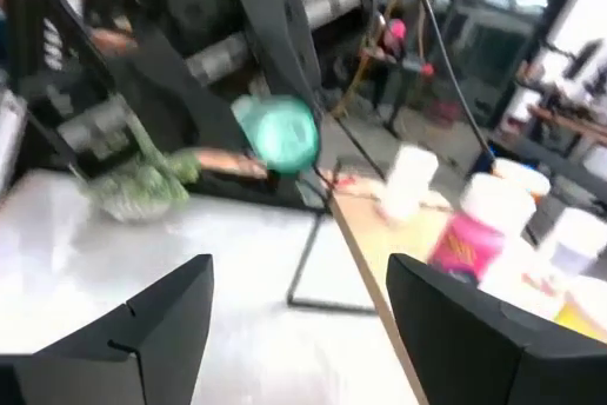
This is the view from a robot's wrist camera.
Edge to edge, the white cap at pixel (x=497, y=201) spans 0.039 m.
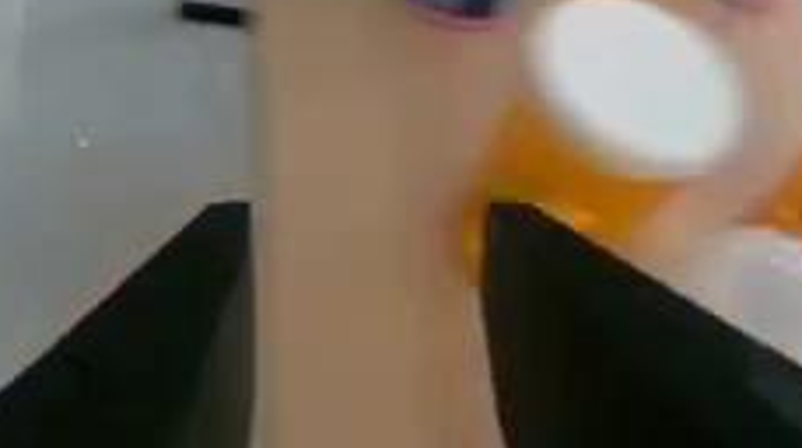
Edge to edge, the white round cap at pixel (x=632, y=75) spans 0.045 m.
